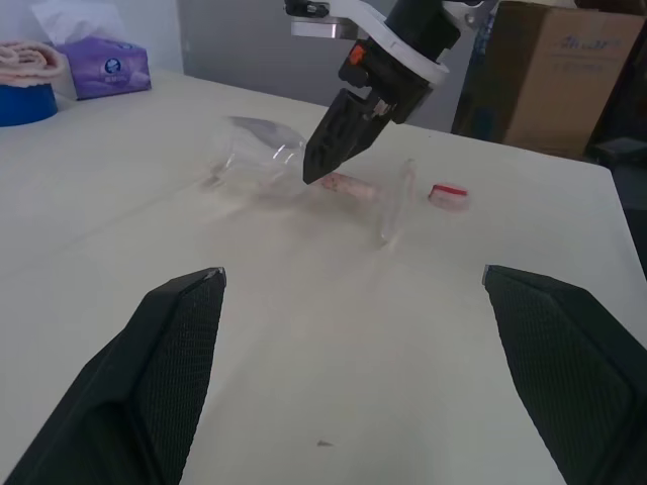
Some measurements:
What is the range offset of point (349, 313) behind point (361, 402)? Roughly is fine. Tell me briefly. Something like 0.05 metres.
How far does point (110, 70) sit from point (363, 335)? Roughly is fine. Tell me briefly. Around 0.58 metres.
How far back from the lens is point (312, 18)? Roughly is fine. Tell me briefly. Depth: 0.25 metres.
Where along the depth axis is point (368, 265), counting from the camera? Roughly is fine. Tell me briefly. That's 0.30 metres.
Give me the depth of point (110, 70). Roughly is fine. Tell me briefly. Roughly 0.59 metres from the viewpoint.
How far is point (360, 335) from where the picture was taken? Roughly is fine. Tell me briefly. The camera is 0.24 metres from point (360, 335).
If I'm looking through this camera, how far away is point (363, 335)? Roughly is fine. Tell me briefly. Looks like 0.24 metres.
